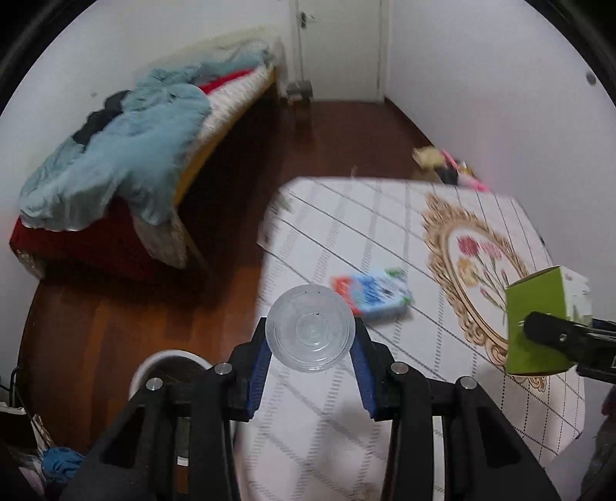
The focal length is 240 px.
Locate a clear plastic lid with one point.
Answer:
(310,328)

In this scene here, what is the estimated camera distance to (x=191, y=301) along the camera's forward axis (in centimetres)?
77.2

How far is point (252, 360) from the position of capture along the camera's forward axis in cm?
8.2

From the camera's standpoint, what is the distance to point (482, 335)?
0.242 m

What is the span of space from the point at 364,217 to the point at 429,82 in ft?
4.834

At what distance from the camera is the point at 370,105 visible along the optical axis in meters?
1.924

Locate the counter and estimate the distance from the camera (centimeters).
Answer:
(346, 424), 20.2 centimeters

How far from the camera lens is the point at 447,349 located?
23.9cm

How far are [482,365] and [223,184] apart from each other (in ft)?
4.260

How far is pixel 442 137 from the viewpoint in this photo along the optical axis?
1118 millimetres

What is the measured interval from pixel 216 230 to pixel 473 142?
4.234 feet

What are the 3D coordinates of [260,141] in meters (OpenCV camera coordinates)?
(-0.344, -0.829, 1.459)

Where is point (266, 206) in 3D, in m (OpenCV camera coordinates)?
(-0.200, -0.250, 1.043)

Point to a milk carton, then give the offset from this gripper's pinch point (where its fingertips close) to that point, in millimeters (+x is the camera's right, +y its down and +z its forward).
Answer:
(371, 295), offset (69, 3, 125)

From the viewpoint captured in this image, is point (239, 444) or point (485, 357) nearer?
point (239, 444)

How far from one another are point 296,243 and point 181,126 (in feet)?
1.789

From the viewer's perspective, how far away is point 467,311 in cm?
26.5

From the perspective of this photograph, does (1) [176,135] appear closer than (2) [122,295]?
Yes

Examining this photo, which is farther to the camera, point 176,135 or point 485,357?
point 176,135

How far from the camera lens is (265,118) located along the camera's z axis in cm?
173.7
